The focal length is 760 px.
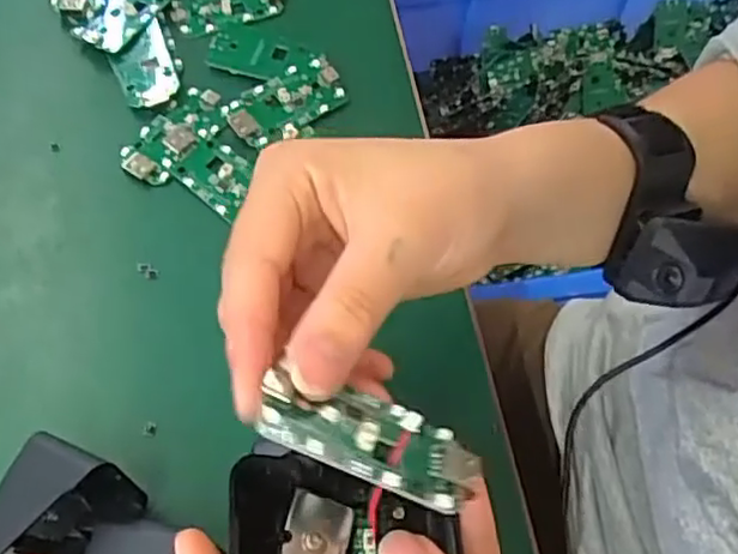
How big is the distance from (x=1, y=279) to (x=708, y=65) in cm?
35.3

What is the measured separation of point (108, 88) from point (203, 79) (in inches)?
1.93

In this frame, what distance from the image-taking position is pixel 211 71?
1.321 ft

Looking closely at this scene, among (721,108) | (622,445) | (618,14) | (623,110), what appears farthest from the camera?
(618,14)

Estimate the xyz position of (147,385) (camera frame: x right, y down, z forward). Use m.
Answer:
(-0.095, 0.046, 0.321)

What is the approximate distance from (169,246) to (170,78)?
3.87 inches

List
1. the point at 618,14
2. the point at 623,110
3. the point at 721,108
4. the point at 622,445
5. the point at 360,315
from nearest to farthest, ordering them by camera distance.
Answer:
the point at 360,315 < the point at 623,110 < the point at 721,108 < the point at 622,445 < the point at 618,14

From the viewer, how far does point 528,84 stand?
33.64 inches

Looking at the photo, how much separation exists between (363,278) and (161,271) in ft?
0.537

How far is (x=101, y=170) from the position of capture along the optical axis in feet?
1.218

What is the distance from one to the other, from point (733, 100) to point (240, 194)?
0.762ft

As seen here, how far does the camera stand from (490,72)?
87.5cm

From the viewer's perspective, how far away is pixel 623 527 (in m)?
0.365

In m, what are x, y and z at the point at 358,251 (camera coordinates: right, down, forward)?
(-0.003, -0.007, 0.222)

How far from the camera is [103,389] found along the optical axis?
321 millimetres

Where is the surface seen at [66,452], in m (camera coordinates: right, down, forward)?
(-0.110, 0.064, 0.271)

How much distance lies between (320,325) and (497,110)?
2.238ft

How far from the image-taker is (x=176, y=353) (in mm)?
327

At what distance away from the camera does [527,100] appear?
0.841 metres

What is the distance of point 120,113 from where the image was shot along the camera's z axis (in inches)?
15.20

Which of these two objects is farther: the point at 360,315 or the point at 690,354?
the point at 690,354

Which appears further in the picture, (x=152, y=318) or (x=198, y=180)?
(x=198, y=180)

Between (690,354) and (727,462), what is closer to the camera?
(727,462)
